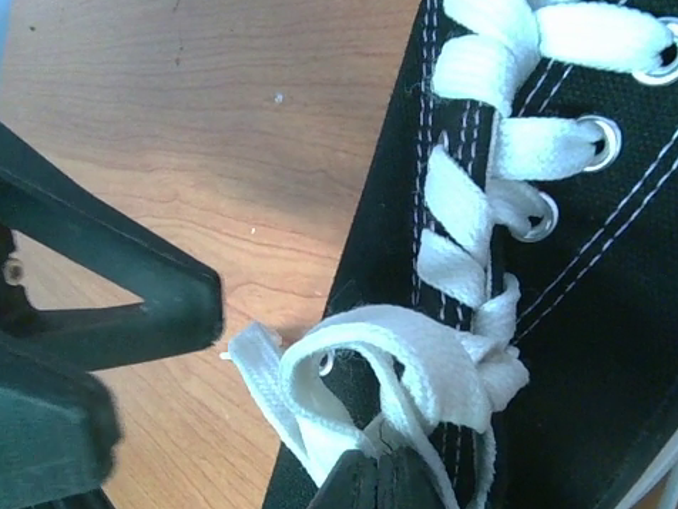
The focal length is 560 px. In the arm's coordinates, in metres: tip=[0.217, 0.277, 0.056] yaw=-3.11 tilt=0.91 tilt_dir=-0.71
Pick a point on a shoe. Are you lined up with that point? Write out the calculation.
Shoe: pixel (590, 247)
Where the gripper would land if lowered straight down: (520, 447)
Offset right in the picture ≈ 0.028 m
Offset up in the picture ≈ 0.039 m
Picture right, in the arm's axes = (cos(yaw), sin(yaw)) = (cos(-3.11), sin(-3.11)) = (-1.000, -0.032)
Picture up, in the arm's axes = (-sin(yaw), cos(yaw)) = (0.032, -1.000)
Move = offset right * picture right + offset up * picture up = 0.028 * (-1.000, -0.032) + 0.039 * (0.032, -1.000) = (-0.027, -0.040) m
Goal = tip + move = (0.217, 0.277) + (-0.027, -0.040) = (0.190, 0.237) m
Length of the move = sqrt((-0.027)^2 + (-0.040)^2) = 0.048 m
Lined up (within 0.02 m)? 0.048 >= 0.02, so no
